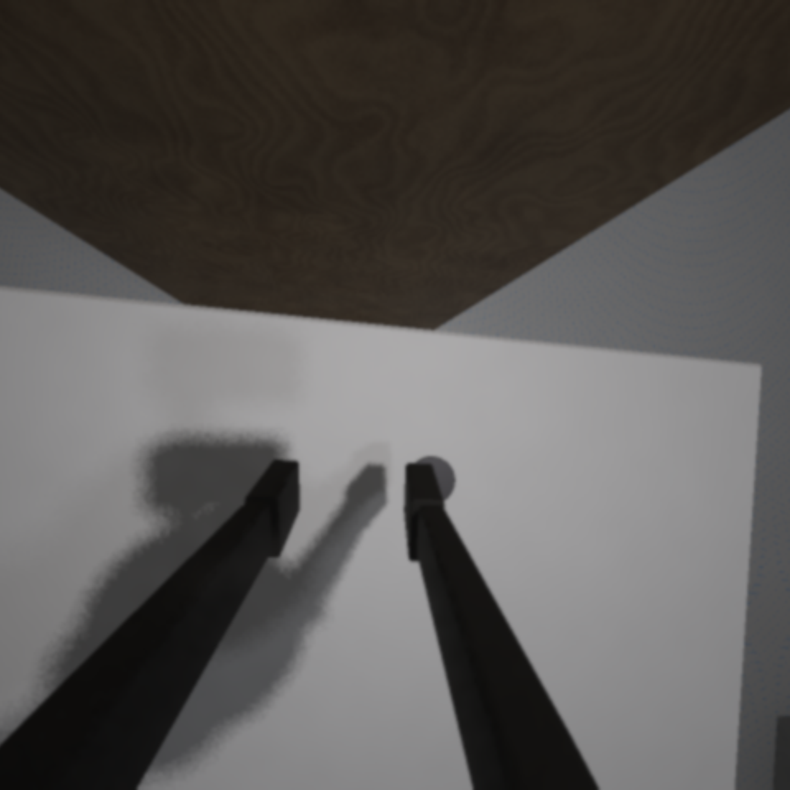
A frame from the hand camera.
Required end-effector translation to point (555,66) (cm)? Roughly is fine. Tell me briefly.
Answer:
Looks like 10 cm to the right, 18 cm up and 10 cm forward.
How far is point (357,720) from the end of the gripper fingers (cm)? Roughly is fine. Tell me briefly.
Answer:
Estimated at 12 cm.
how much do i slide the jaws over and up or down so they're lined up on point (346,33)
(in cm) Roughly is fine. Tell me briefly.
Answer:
Correction is 1 cm to the left and 19 cm up.
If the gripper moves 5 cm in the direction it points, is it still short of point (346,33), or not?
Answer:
yes
